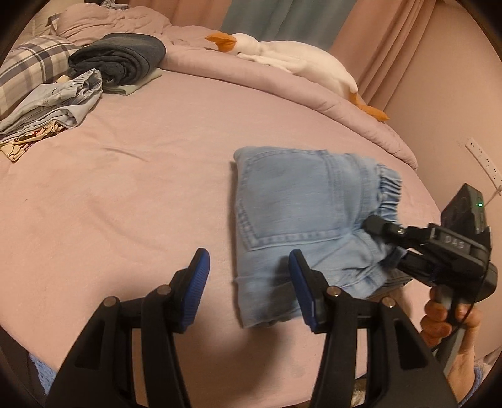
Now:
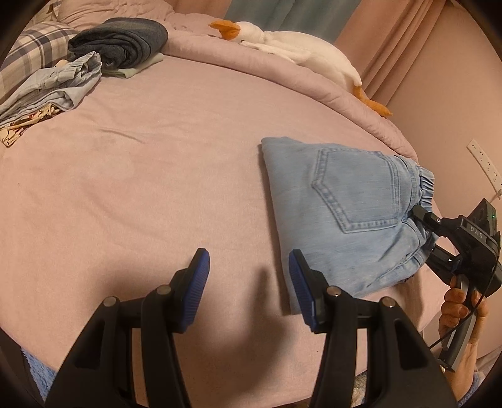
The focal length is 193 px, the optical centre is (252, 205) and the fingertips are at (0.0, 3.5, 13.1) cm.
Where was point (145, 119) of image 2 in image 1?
[145, 137]
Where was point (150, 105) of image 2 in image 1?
[150, 123]
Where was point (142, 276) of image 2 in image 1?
[145, 286]
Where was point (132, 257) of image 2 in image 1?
[136, 269]
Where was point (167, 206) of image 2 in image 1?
[168, 220]
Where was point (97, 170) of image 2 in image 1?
[101, 187]
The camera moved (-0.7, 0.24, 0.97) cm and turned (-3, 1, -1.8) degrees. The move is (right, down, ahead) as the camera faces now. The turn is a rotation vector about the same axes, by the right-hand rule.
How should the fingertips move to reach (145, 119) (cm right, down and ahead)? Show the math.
Match in image 1: (145, 137)
Lens distortion: too large to triangulate
Depth by eye ~ 20.7 cm
Right of the camera ~ -14.1 cm
Down from the camera ~ -11.3 cm
Offset = (right, down, depth) - fingertips = (-14.1, -11.3, 20.7) - (0.0, 3.5, 13.1) = (-14.1, -14.8, 7.6) cm
Between the fingers? no
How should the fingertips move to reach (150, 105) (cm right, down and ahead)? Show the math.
Match in image 1: (150, 123)
Lens distortion: too large to triangulate
Depth by eye ~ 23.0 cm
Right of the camera ~ -15.2 cm
Down from the camera ~ -14.8 cm
Offset = (right, down, depth) - fingertips = (-15.2, -14.8, 23.0) - (0.0, 3.5, 13.1) = (-15.2, -18.3, 9.9) cm
Between the fingers? no
